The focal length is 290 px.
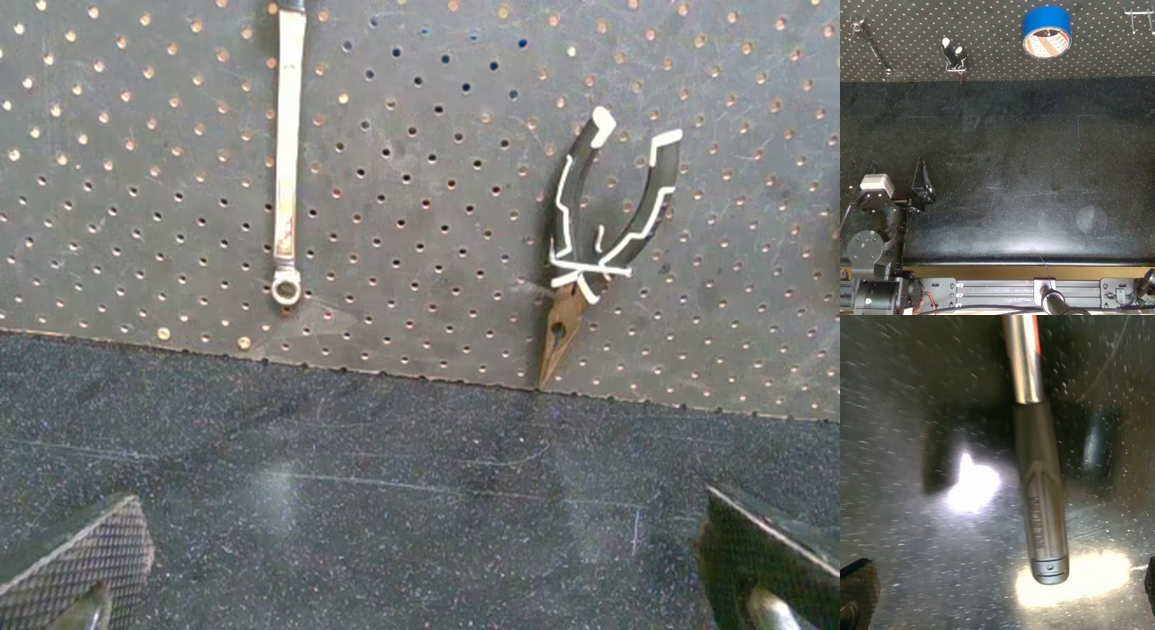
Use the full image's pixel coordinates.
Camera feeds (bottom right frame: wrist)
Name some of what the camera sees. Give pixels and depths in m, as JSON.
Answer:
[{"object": "hammer", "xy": [1035, 490], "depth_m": 0.115}]

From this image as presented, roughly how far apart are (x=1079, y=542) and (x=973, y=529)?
0.05 m

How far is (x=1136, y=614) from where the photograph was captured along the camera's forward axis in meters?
0.15

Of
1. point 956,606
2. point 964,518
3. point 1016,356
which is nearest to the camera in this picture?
point 1016,356

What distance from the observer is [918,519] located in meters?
0.14

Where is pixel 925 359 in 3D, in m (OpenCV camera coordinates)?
(-0.028, -0.043, 0.112)

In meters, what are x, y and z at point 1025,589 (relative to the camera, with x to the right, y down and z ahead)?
(0.015, 0.062, 0.151)

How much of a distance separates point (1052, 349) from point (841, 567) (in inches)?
5.99

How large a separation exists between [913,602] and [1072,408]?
0.444ft

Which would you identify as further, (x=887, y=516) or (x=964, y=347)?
(x=887, y=516)

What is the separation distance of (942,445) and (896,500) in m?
0.04

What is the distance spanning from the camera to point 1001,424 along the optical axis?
0.12m

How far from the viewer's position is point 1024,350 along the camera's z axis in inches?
3.98

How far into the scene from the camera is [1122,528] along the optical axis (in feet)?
0.43

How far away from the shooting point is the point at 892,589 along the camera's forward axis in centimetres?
16.1

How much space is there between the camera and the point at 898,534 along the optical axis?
0.479 feet

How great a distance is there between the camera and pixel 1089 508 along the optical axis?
0.425 ft

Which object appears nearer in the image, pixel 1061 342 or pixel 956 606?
pixel 1061 342
